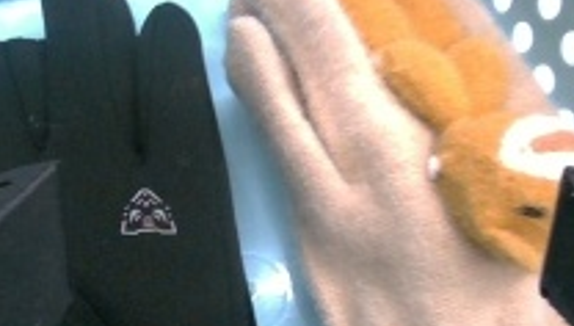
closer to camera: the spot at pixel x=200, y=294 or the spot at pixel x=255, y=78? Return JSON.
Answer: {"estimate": "spot at pixel x=200, y=294"}
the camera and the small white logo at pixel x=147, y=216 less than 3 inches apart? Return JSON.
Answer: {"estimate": false}
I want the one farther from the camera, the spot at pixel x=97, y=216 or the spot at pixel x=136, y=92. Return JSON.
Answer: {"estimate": "spot at pixel x=136, y=92"}
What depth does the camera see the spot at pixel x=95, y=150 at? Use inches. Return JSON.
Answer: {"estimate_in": 6.4}
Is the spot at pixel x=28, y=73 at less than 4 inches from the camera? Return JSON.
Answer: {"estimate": false}
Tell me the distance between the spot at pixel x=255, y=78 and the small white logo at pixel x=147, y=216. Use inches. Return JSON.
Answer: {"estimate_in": 2.1}
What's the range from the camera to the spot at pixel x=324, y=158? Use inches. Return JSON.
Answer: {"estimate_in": 6.5}
